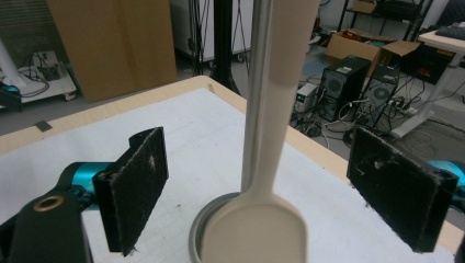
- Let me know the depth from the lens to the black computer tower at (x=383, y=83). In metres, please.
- 1.452 meters.
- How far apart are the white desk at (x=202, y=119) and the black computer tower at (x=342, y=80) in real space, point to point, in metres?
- 1.261 meters.
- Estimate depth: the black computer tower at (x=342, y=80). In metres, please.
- 1.502 meters.
